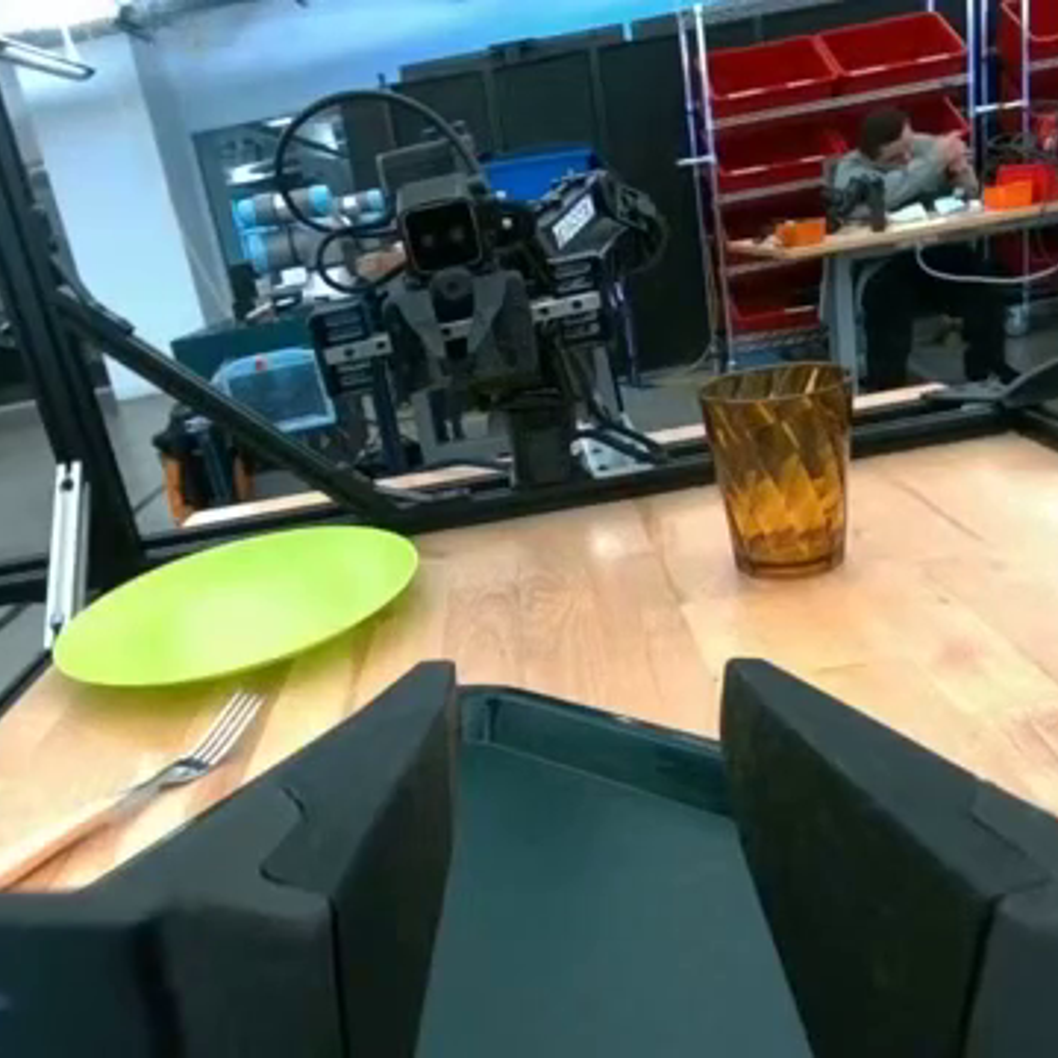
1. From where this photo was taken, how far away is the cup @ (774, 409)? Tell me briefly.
Somewhere near 0.500 m.
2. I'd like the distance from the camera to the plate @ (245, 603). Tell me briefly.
Roughly 0.646 m from the viewpoint.
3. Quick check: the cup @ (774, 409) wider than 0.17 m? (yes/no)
No.
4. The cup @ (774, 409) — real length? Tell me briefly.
It's about 0.121 m long.
